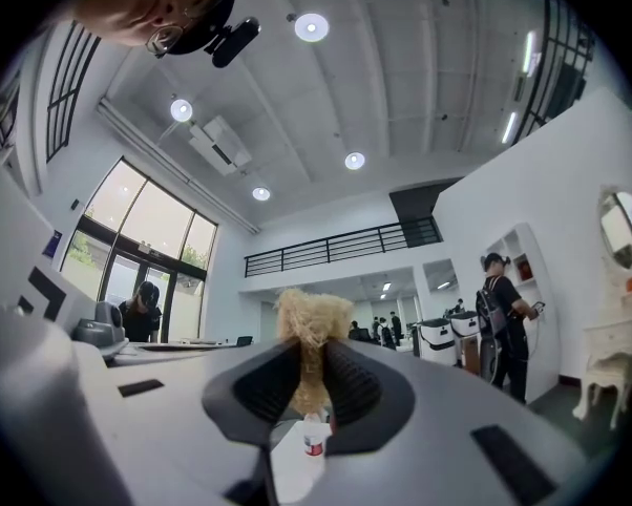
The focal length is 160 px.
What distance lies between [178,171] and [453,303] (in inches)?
434.28

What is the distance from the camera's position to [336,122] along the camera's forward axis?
140.76 inches

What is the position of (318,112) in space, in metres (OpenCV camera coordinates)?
(0.072, -3.658, 3.363)

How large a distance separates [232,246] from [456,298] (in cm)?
956.6

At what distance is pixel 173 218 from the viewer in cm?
328.6

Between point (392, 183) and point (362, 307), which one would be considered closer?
point (392, 183)

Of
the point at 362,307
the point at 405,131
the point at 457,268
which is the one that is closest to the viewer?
the point at 457,268

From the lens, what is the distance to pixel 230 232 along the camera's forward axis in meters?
4.864

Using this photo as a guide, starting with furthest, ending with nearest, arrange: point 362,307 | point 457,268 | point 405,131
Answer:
point 362,307 > point 405,131 > point 457,268

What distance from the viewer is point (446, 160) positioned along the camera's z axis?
3.927 m

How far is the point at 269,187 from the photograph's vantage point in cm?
528.3

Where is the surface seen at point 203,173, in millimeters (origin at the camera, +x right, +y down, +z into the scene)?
(-3272, -2336, 3770)

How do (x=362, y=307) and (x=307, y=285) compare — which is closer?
(x=307, y=285)

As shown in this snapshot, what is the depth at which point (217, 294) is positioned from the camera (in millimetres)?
3937

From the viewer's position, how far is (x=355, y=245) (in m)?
4.174

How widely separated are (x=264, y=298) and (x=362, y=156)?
5.558 m

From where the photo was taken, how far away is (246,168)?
14.756 ft

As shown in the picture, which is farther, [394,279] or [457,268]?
[394,279]

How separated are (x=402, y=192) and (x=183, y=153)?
6.431 metres

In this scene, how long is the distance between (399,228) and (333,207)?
2.082 m

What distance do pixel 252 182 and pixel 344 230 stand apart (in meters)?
3.451

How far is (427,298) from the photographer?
2.915m

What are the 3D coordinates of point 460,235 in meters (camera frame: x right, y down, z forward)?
(2.841, -0.365, 2.475)
